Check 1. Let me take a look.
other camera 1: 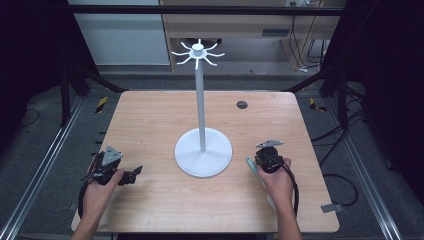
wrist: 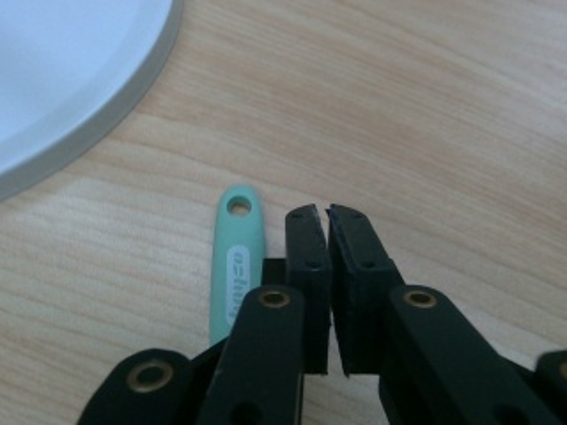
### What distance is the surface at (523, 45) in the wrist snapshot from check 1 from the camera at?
about 17.0 cm

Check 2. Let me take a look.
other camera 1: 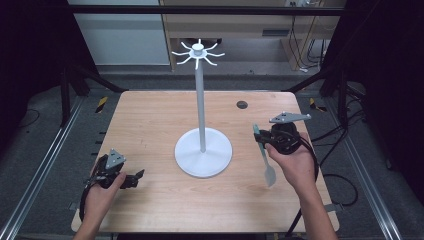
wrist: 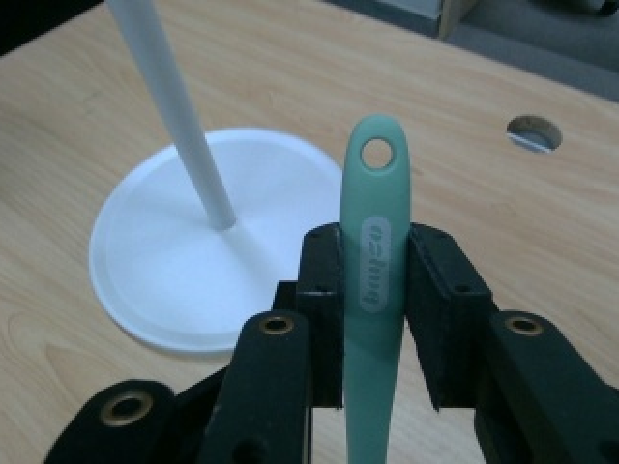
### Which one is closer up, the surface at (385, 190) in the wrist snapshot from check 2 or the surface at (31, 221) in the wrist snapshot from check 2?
the surface at (385, 190) in the wrist snapshot from check 2

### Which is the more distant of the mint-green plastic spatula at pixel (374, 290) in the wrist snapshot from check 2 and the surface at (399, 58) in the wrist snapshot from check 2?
the surface at (399, 58) in the wrist snapshot from check 2

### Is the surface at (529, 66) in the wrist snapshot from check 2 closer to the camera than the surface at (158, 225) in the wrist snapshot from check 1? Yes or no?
no

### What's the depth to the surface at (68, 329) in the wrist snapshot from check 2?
about 30.4 cm

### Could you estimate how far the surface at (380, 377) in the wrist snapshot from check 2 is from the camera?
about 10.1 cm

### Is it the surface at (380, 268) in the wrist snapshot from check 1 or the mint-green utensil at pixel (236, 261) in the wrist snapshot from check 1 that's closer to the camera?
the surface at (380, 268) in the wrist snapshot from check 1

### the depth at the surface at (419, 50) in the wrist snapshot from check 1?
about 16.6 cm

